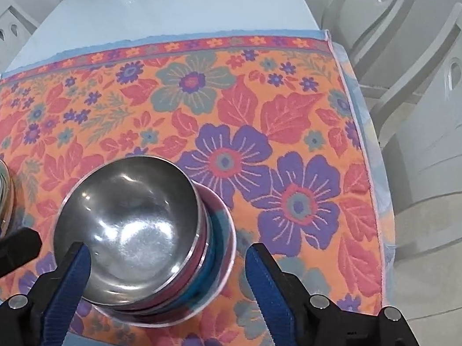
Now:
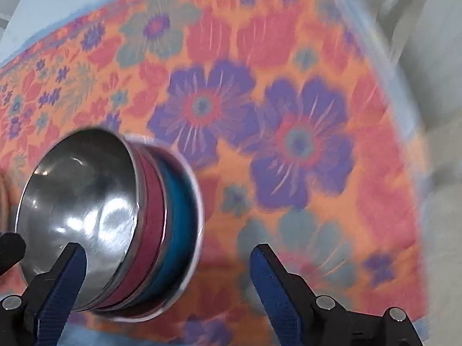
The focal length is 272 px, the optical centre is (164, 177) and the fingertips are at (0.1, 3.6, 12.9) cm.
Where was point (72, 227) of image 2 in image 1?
[115, 237]
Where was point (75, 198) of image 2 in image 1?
[123, 213]
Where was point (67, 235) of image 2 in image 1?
[104, 244]
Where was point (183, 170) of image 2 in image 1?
[222, 209]
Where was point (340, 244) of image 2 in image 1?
[321, 286]
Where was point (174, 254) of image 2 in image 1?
[198, 279]
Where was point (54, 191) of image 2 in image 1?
[100, 204]
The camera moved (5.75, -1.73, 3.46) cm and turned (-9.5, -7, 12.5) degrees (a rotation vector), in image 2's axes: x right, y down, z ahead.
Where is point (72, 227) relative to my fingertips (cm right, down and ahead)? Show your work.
Same point in image 1: (115, 237)
Lens distortion: small
Without the rotation = (115, 237) rotated by (9.5, 7, -12.5) degrees = (158, 196)
Parallax in x = 158 - 72 = 86 px
Pixels from centre = 158 - 164 = -6 px
Depth = (focal length * move right - pixels from centre * move ahead) / parallax = (272 * 5.75 - (-6) * 3.46) / 86 = (1564 - (-20.76)) / 86 = 1584.76 / 86 = 18.4 cm
Right of the camera: about -6.5 cm
Down from the camera: about 3.5 cm
Offset = (right, down, depth) - fingertips = (-6.5, 3.5, 18.4) - (0.1, 3.6, 12.9) = (-6.6, -0.1, 5.5) cm
Would closing now pinch that exact spot? no
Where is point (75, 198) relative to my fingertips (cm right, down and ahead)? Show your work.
Same point in image 1: (123, 213)
Lens distortion: small
Without the rotation = (123, 213) rotated by (9.5, 7, -12.5) degrees = (160, 172)
Parallax in x = 160 - 75 = 85 px
Pixels from centre = 160 - 164 = -4 px
Depth = (focal length * move right - pixels from centre * move ahead) / parallax = (272 * 5.75 - (-4) * 3.46) / 85 = (1564 - (-13.84)) / 85 = 1577.84 / 85 = 18.6 cm
Right of the camera: about -6.3 cm
Down from the camera: about 1.5 cm
Offset = (right, down, depth) - fingertips = (-6.3, 1.5, 18.6) - (0.1, 3.6, 12.9) = (-6.4, -2.1, 5.7) cm
Would closing now pinch that exact spot? no
